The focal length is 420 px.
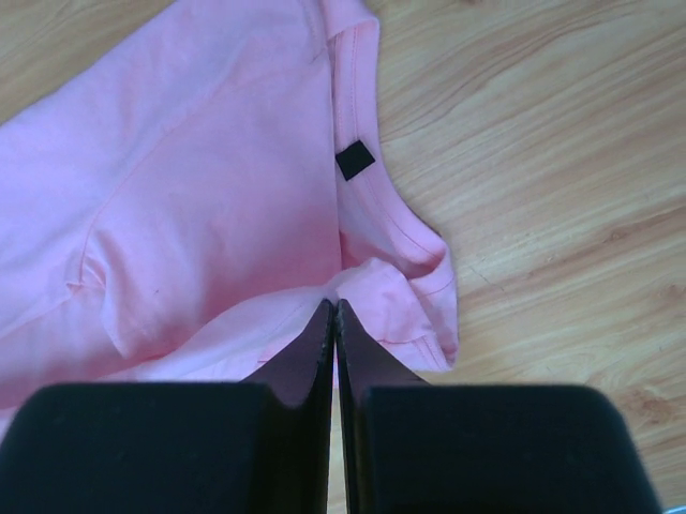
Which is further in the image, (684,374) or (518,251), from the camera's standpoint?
(684,374)

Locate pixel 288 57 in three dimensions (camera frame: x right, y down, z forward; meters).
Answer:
(-0.026, -0.106, 0.221)

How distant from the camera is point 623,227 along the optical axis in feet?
0.83

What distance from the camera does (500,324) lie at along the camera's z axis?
0.28m

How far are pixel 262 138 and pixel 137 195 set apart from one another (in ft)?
0.28

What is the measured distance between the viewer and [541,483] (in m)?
0.03

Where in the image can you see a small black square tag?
[355, 161]

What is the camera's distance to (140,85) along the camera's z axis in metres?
0.23

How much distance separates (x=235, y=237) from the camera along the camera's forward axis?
26.5cm

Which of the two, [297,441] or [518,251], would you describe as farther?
[518,251]

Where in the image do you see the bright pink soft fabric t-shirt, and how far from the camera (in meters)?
(204,203), 0.257 meters

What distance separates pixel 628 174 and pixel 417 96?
13.3 cm

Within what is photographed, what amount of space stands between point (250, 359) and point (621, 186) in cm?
25.3

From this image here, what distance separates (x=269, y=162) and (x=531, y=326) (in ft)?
0.67

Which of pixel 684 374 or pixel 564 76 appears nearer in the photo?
pixel 564 76

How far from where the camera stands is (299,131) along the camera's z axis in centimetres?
23.9

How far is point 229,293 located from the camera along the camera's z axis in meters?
0.28

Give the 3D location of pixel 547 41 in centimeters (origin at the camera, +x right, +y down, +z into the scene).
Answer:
(11.0, -11.3, 21.7)

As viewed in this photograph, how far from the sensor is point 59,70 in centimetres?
23.2
